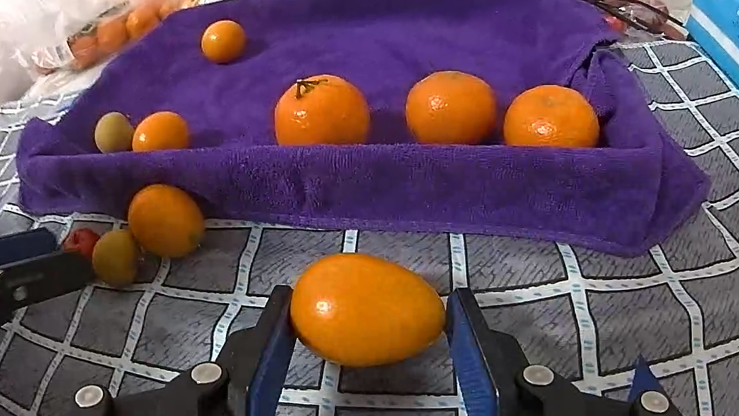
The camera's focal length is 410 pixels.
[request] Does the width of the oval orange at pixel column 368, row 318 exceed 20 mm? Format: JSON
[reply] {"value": true}
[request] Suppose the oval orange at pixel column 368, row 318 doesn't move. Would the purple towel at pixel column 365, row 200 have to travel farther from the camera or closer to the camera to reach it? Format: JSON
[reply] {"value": "closer"}
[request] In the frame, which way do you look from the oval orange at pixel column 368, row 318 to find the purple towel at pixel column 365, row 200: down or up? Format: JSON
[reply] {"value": "up"}
